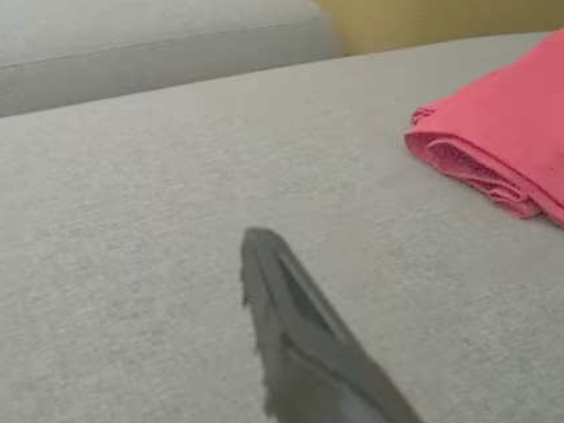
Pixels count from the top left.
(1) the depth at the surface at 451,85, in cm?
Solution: I'd say 48.0 cm.
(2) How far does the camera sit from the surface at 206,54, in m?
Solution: 0.668 m, roughly.
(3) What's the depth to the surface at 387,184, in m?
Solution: It's about 0.340 m away.
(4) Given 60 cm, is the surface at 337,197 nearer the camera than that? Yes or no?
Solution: Yes.
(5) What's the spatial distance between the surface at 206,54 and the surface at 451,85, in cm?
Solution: Around 27.6 cm, point to point.
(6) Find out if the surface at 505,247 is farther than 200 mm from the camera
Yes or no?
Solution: Yes.
